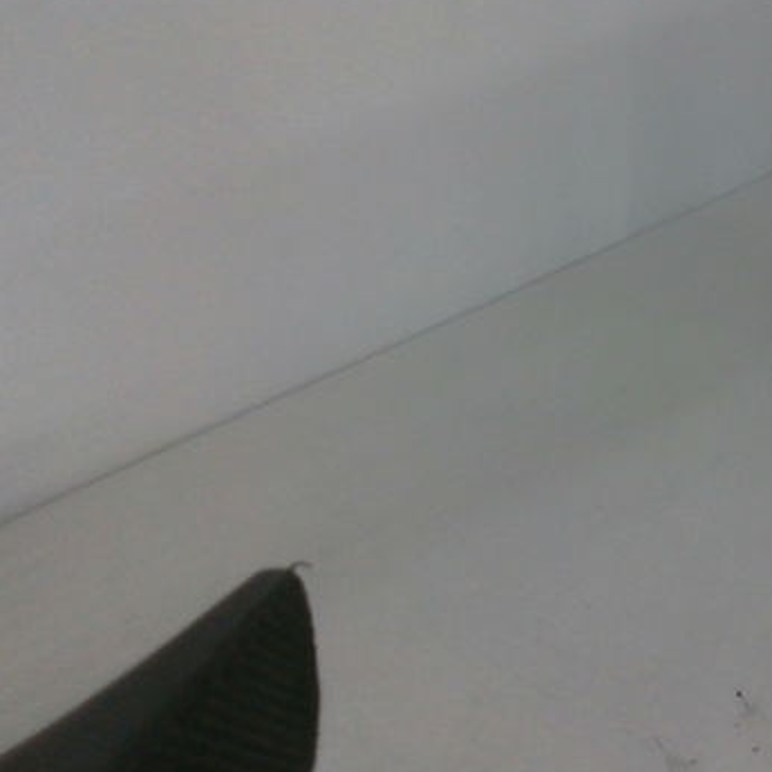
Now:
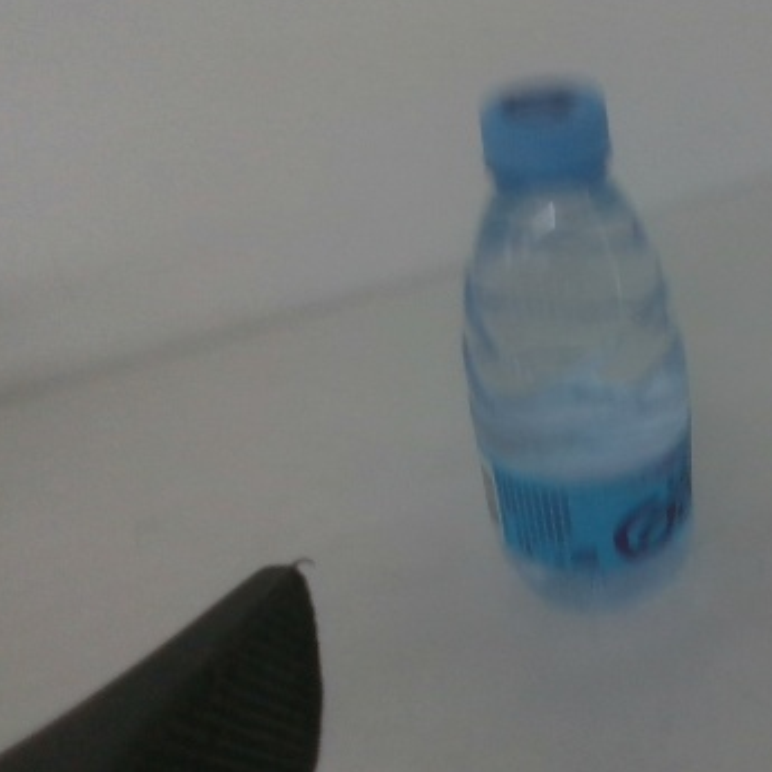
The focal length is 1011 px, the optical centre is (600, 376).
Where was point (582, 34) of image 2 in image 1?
[377, 235]
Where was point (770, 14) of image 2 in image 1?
[505, 199]
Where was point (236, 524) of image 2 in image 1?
[194, 615]
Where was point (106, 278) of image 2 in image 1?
[52, 446]
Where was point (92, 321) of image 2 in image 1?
[43, 474]
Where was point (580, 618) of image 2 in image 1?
[427, 648]
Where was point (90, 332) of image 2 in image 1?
[42, 482]
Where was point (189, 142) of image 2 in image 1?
[109, 352]
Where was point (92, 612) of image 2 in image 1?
hidden
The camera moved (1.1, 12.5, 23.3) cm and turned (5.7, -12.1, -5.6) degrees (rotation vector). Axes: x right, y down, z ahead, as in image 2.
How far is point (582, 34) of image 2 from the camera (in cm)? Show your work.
Match in image 1: (377, 235)
Lens distortion: small
With the camera's turn undone = (377, 235) rotated by (-5.7, 12.1, 5.6) degrees = (604, 329)
Shift in y = 329 - 34 = 295 px
Pixels from centre = 329 - 376 = -47 px
Depth = (focal length * move down - pixels from centre * move ahead) / shift = (1011 * 12.5 - (-47) * 23.3) / 295 = (12637.5 - (-1095.1)) / 295 = 13732.6 / 295 = 46.6 cm
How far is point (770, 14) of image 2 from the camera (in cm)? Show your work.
Match in image 1: (505, 199)
Lens distortion: small
With the camera's turn undone = (505, 199) rotated by (-5.7, 12.1, 5.6) degrees = (732, 303)
Shift in y = 303 - 14 = 289 px
Pixels from centre = 303 - 376 = -73 px
Depth = (focal length * move down - pixels from centre * move ahead) / shift = (1011 * 12.5 - (-73) * 23.3) / 289 = (12637.5 - (-1700.9)) / 289 = 14338.4 / 289 = 49.6 cm
